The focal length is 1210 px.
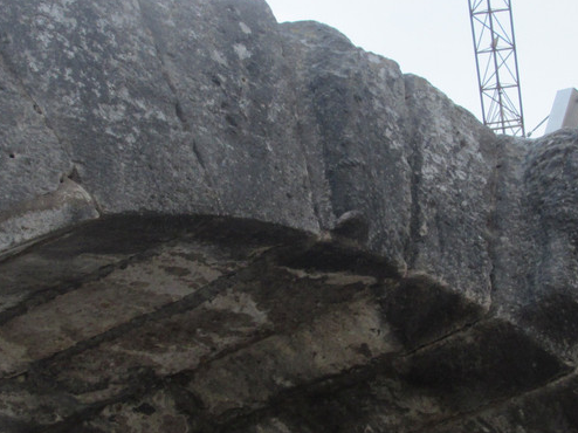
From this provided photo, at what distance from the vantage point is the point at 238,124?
2328 millimetres

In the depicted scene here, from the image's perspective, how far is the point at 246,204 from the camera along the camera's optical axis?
2224 mm

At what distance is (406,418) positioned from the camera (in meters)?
2.76

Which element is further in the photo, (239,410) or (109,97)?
(239,410)

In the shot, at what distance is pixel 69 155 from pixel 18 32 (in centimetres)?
25

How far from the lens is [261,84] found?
243 centimetres

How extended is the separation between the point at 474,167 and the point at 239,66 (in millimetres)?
656

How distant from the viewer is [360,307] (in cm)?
254

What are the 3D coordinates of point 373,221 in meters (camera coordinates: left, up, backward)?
(-0.17, -0.01, -2.40)

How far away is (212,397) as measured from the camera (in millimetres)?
2738

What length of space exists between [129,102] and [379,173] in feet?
1.92

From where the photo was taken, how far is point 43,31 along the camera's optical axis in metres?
2.12

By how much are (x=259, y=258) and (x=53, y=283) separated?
40 cm

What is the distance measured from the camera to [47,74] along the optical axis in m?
2.08

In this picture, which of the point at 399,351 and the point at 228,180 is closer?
the point at 228,180

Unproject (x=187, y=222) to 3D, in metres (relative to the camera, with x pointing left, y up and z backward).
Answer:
(0.18, -0.01, -2.15)

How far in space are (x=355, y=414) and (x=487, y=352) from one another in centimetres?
37

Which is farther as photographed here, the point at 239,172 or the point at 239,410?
the point at 239,410

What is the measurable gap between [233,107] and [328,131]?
0.75 feet

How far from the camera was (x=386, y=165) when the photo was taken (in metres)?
2.51

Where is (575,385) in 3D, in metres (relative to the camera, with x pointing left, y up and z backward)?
(-0.62, -0.37, -2.62)
